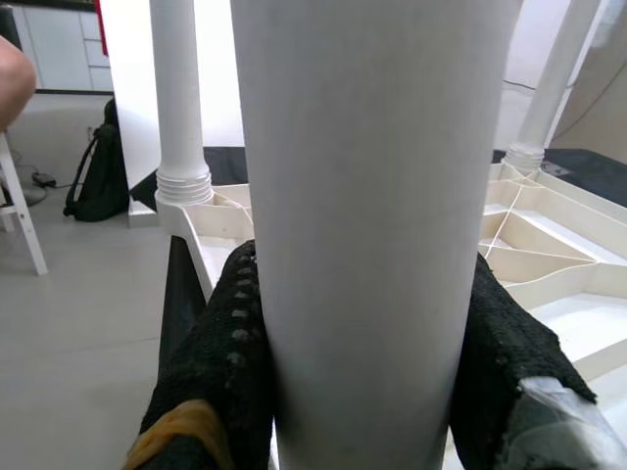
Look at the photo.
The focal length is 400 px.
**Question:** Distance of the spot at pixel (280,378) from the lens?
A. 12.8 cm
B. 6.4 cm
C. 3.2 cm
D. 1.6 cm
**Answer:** B.

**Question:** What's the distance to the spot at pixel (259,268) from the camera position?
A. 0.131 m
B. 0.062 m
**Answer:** B.

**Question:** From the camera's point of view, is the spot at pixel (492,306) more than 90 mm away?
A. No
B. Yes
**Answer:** A.

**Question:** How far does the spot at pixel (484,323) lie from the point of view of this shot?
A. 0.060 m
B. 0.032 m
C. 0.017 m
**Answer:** A.

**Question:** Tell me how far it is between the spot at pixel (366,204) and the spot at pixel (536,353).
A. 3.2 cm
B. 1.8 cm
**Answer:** A.

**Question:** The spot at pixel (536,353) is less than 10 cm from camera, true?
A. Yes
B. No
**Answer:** A.

